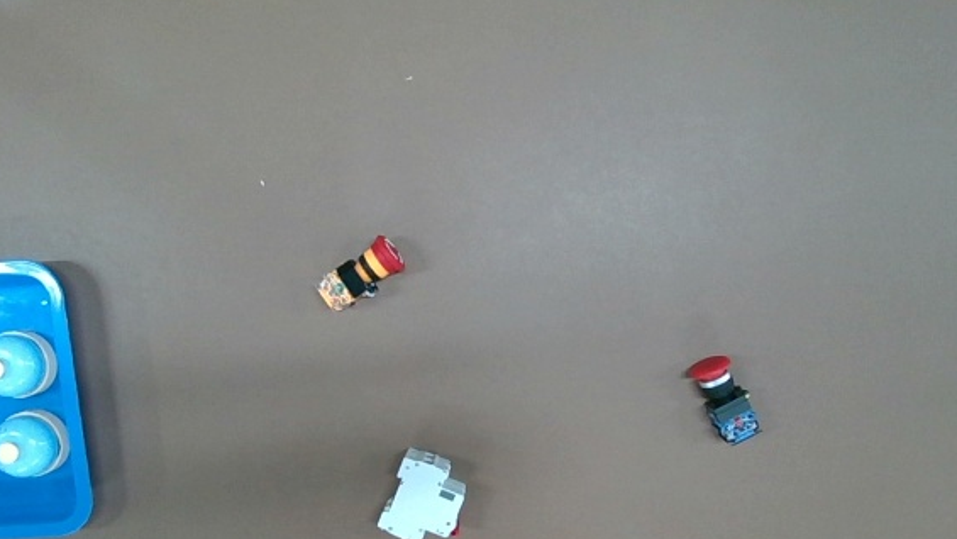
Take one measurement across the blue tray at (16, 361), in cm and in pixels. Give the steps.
Physical size ≈ 26.4 cm
Endpoints: (16, 261), (16, 538)
Apparent size = 538 − 261 = 277 px
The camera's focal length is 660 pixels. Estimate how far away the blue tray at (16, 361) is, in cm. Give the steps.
Distance from the camera = focal length × physical size / apparent size = 660 × 26.4 / 277 = 62.9 cm
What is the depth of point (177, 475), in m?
0.645
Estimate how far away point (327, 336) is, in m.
0.626
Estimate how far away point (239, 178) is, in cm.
60.9
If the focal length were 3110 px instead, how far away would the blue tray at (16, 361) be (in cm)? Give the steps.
Distance from the camera = focal length × physical size / apparent size = 3110 × 26.4 / 277 = 296.4 cm
